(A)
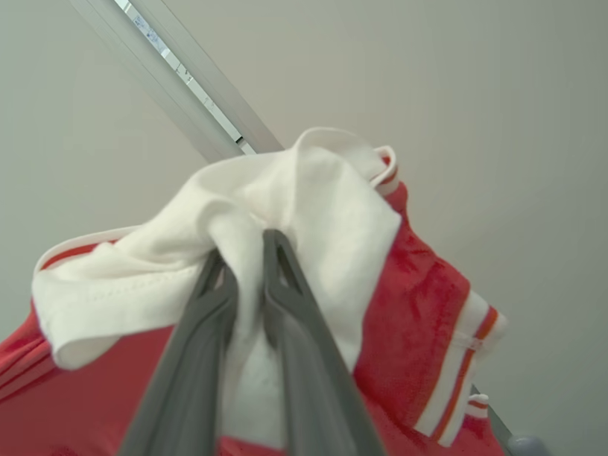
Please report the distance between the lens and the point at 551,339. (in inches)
18.3in
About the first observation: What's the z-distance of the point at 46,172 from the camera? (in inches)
19.9in
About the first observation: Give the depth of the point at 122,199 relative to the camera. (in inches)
19.7in
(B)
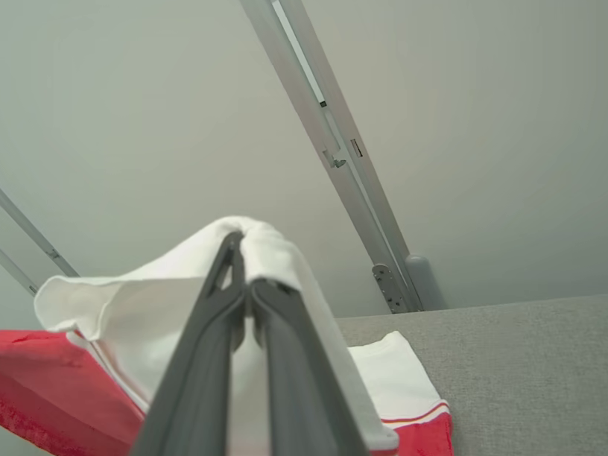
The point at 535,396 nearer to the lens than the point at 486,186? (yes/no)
yes
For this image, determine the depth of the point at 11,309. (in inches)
40.7in
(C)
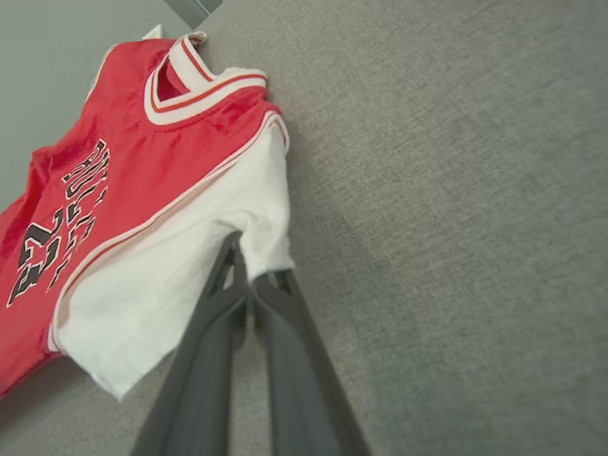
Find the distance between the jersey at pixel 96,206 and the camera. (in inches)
9.7in
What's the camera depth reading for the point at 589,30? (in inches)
5.5in
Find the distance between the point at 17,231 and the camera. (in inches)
13.3in
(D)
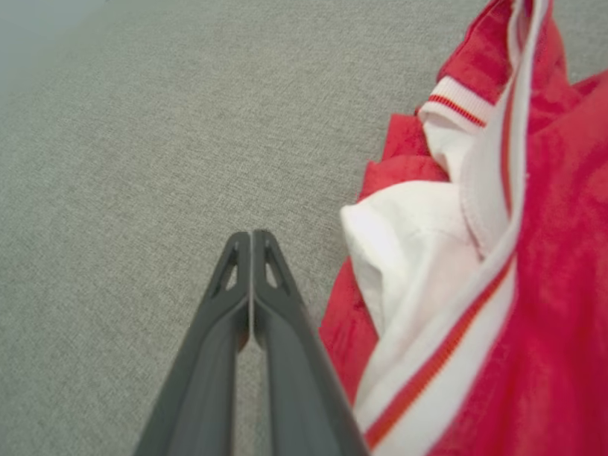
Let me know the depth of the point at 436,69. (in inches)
7.6in
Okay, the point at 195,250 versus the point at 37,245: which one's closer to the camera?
the point at 195,250
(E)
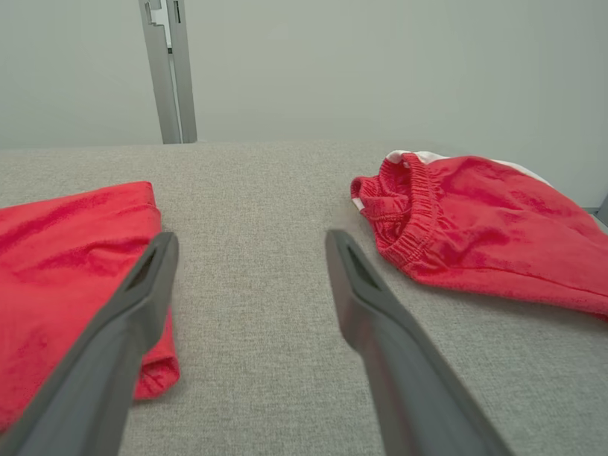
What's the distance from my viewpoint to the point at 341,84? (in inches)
28.6in
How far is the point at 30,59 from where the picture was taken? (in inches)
23.8in
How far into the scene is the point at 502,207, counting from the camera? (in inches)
12.4in
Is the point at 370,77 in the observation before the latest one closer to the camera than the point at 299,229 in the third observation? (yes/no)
no
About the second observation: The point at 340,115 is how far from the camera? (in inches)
24.5in
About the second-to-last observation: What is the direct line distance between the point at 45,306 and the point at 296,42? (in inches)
8.5in
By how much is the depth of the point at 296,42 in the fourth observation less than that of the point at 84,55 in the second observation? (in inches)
17.2in
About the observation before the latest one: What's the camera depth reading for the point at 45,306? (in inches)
6.8in
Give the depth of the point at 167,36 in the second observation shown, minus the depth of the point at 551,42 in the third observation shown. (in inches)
18.3in
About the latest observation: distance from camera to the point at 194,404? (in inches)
7.4in
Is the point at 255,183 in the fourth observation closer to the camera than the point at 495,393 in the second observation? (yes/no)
yes
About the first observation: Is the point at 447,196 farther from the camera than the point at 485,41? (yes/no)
yes
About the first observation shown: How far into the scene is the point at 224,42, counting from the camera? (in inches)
15.6in
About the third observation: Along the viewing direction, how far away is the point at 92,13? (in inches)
22.6in
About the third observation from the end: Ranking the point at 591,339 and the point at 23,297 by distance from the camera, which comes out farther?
the point at 23,297
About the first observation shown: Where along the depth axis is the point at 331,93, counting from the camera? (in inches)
15.7in
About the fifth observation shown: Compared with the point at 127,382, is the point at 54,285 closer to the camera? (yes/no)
no
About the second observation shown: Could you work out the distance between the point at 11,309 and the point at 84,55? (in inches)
34.0in
